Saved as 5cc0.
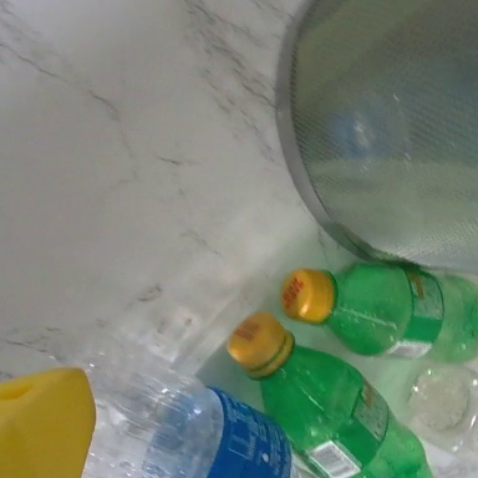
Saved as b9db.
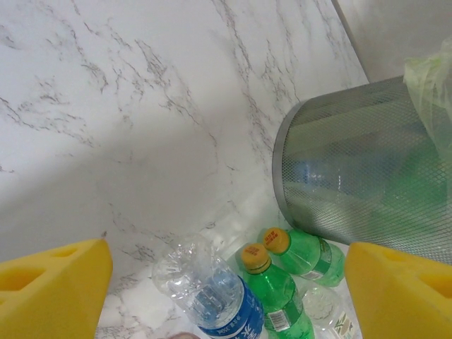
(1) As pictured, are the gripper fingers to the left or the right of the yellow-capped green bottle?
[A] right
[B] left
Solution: B
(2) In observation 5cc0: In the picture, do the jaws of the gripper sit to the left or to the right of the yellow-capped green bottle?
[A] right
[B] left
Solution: B
